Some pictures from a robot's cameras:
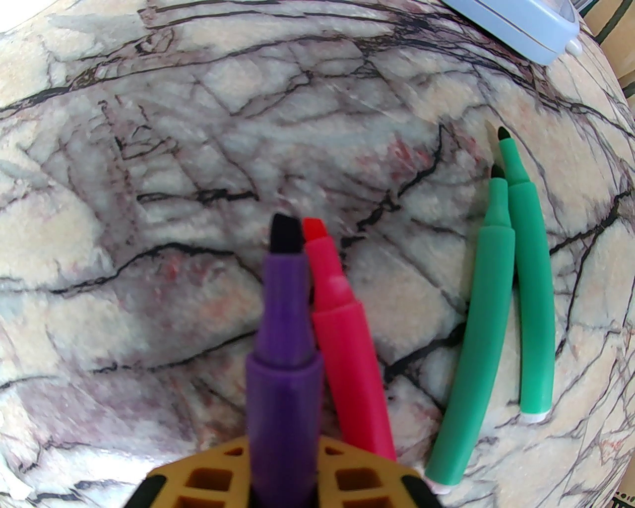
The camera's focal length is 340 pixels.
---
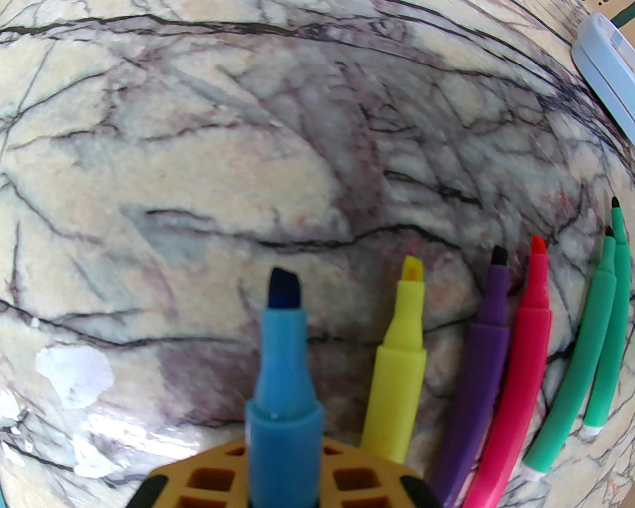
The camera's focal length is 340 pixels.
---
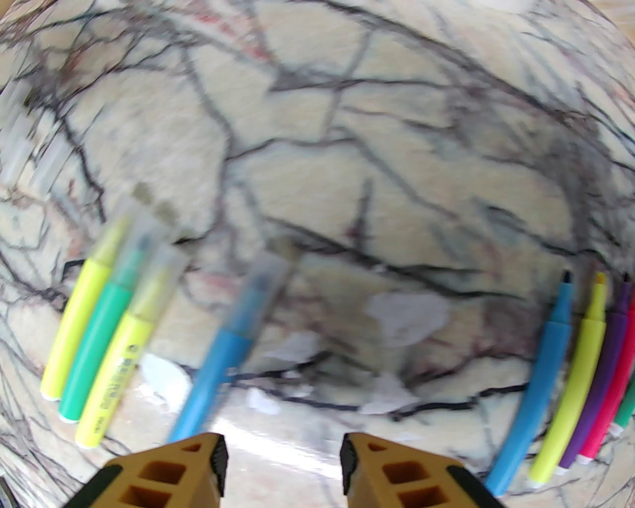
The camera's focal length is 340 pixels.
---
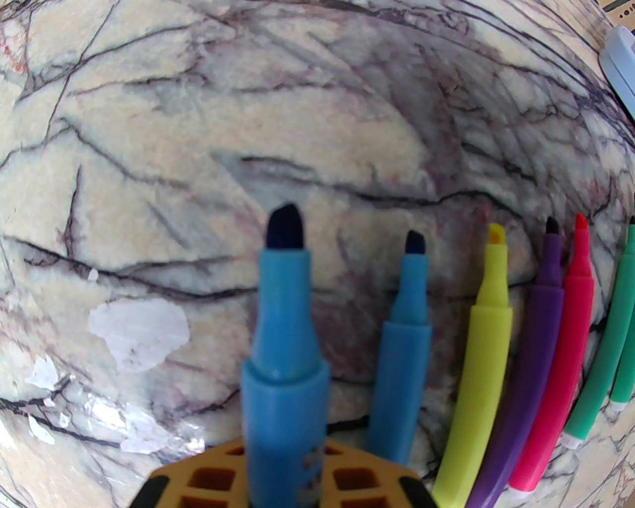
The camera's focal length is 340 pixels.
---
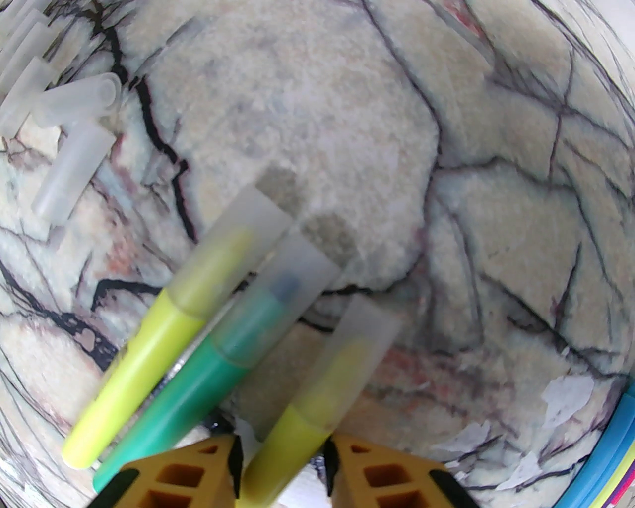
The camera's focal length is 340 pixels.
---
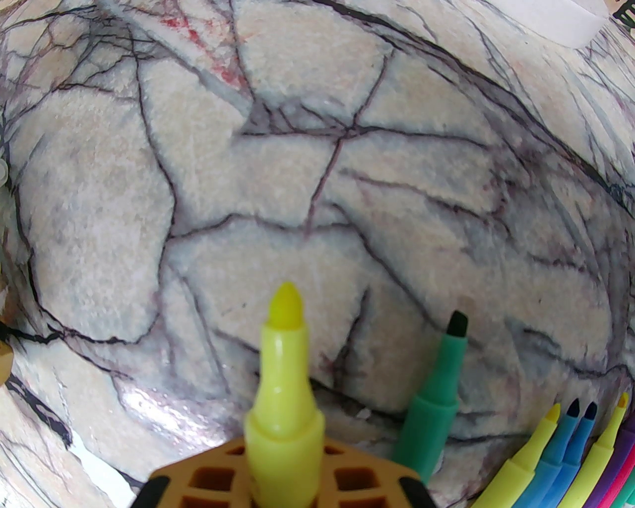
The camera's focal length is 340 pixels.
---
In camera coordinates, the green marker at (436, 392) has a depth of 81 millimeters.
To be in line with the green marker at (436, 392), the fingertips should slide 40 millimeters right.
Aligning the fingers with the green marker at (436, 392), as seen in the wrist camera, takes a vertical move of 13 millimeters up.
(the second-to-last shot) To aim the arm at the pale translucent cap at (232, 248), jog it 15 millimeters left and 49 millimeters up.
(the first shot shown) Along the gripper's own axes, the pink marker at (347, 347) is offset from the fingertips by 14 millimeters right, 25 millimeters up and 7 millimeters forward.
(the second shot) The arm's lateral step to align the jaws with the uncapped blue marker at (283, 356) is 3 millimeters left.
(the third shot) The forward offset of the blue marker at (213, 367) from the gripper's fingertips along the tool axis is 37 millimeters.
